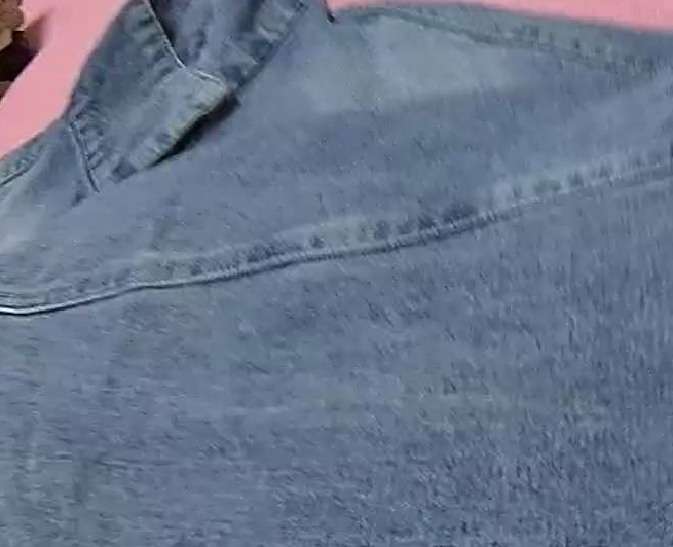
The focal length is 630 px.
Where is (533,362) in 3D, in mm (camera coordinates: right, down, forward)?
(49, 22, 152)

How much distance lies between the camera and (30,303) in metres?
0.280

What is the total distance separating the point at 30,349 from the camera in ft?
0.842

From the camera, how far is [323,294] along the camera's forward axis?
0.202 m

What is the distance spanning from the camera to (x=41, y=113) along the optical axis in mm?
444

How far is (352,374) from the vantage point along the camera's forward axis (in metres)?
0.178

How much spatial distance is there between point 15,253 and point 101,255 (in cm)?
8.5

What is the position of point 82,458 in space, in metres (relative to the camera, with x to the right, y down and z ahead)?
(-0.092, 0.058, 0.202)

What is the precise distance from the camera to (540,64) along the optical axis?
9.11 inches

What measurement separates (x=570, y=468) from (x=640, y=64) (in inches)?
6.38

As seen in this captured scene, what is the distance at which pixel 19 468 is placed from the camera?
212 millimetres

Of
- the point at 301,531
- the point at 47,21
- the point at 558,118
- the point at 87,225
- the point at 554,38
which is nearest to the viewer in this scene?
the point at 301,531

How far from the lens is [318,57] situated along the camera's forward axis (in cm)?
28.3

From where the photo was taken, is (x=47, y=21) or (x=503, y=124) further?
(x=47, y=21)

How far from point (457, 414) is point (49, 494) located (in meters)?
0.146

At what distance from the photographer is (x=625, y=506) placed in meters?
0.117

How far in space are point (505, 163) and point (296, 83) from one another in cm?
11.7

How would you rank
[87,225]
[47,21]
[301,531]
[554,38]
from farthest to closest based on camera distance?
[47,21] > [87,225] > [554,38] > [301,531]

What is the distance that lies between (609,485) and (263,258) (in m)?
0.142

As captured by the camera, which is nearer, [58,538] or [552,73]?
[58,538]

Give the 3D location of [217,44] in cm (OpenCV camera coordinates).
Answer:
(-6.7, -11.8, 31.1)

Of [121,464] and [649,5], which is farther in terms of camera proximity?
[649,5]

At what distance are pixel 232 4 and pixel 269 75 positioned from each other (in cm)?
5.8
